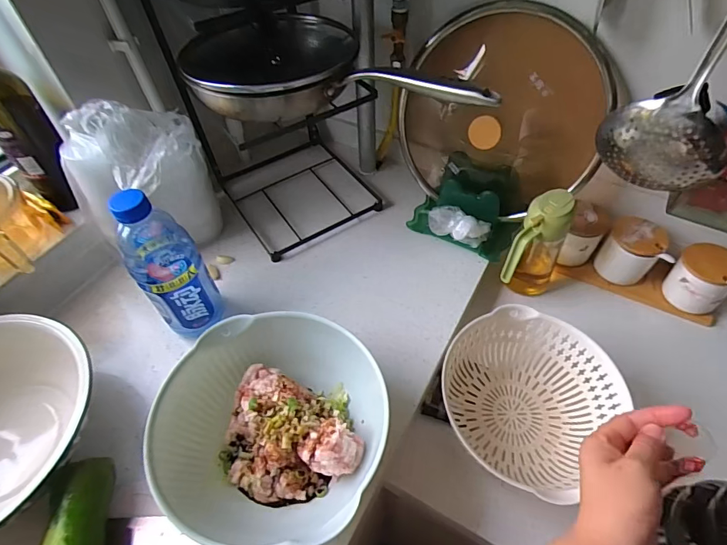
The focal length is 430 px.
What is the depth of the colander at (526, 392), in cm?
57.1
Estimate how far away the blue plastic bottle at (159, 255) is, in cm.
55.9
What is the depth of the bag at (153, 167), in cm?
64.9
